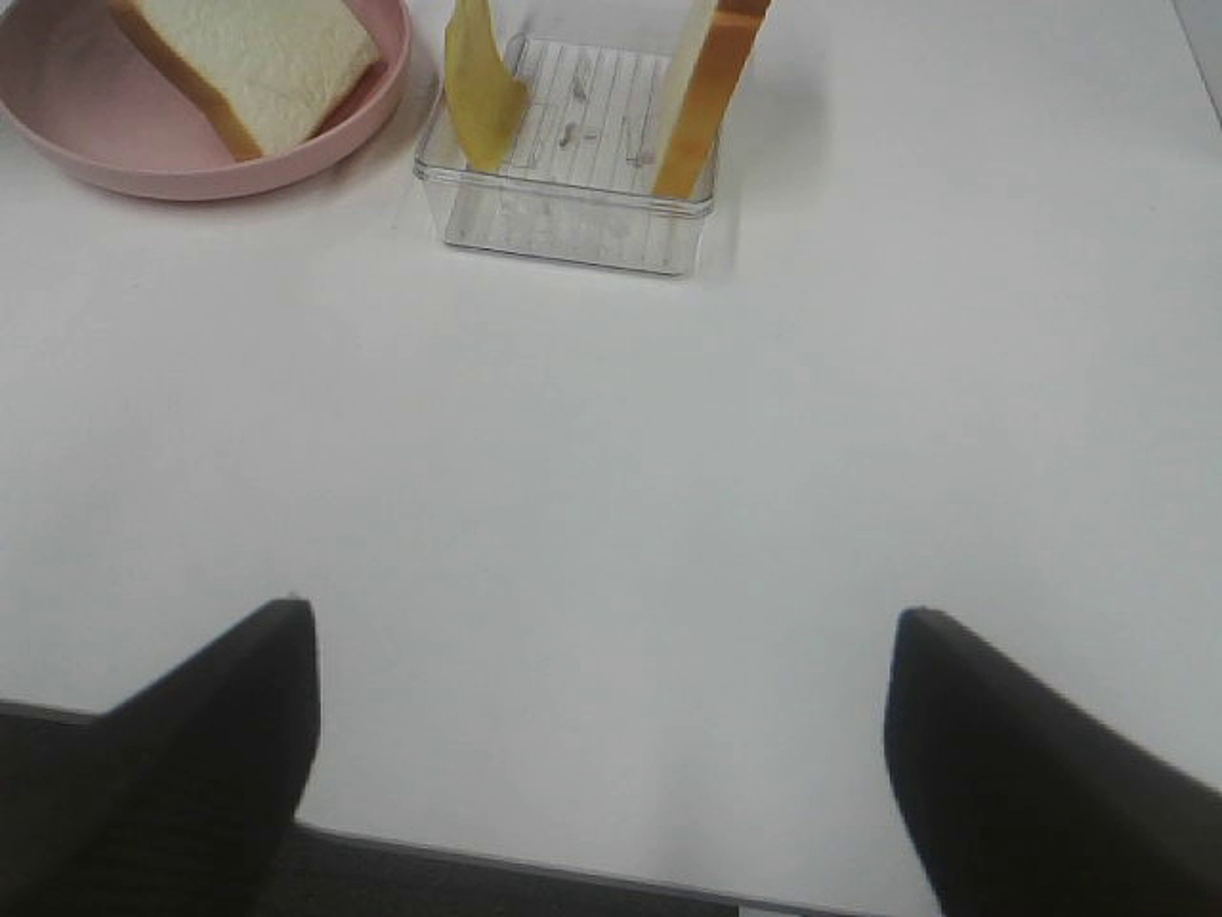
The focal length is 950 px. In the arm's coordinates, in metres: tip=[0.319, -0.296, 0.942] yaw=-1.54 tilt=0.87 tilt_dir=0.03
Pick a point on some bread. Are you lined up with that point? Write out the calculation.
Bread: pixel (270, 67)
Where the gripper would land if lowered straight down: (596, 845)
Gap right in the image: about -0.160 m
Gap up in the image: about 0.351 m
Image right, in the arm's axes = (cos(yaw), sin(yaw)) = (cos(-1.54), sin(-1.54)) = (0.031, -1.000)
Image up, in the arm's axes = (-sin(yaw), cos(yaw)) = (1.000, 0.031)
Move = gap right * image right + gap up * image up = -0.160 * (0.031, -1.000) + 0.351 * (1.000, 0.031) = (0.346, 0.171) m
New position = tip + move = (0.319, -0.296) + (0.346, 0.171) = (0.665, -0.125) m
Distance to move = sqrt(0.346^2 + 0.171^2) = 0.386 m
Lined up (within 0.02 m)? 0.386 >= 0.02, so no
